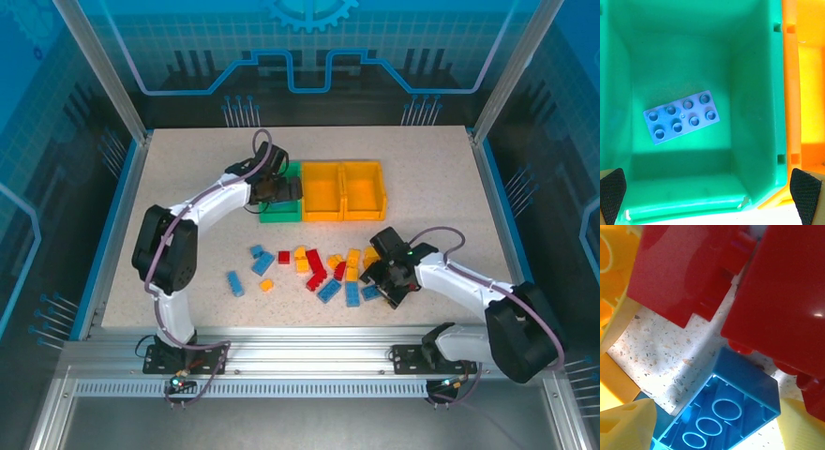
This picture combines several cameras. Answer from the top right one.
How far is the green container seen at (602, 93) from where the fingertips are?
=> 7 centimeters.
